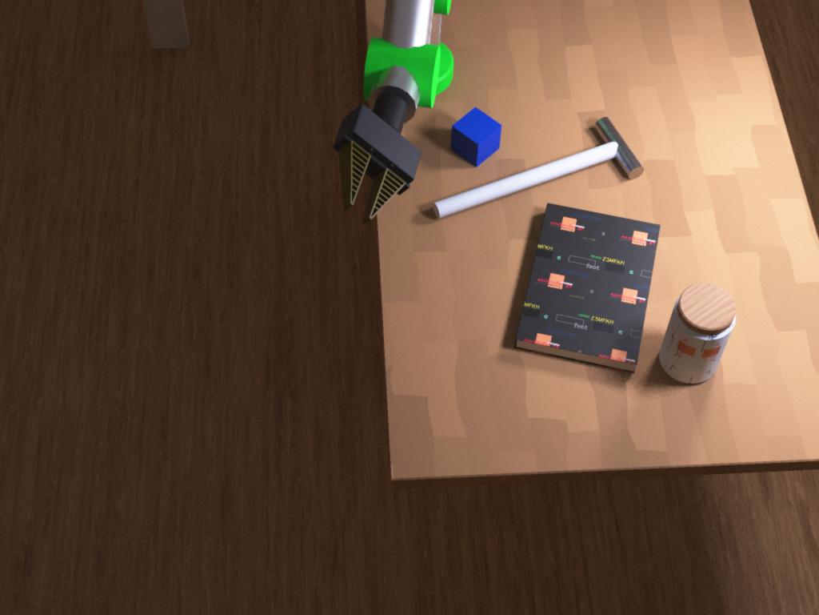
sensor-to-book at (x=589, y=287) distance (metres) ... 1.84
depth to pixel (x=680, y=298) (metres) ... 1.69
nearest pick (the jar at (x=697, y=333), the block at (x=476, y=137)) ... jar
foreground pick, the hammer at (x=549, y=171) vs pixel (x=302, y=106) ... hammer at (x=549, y=171)
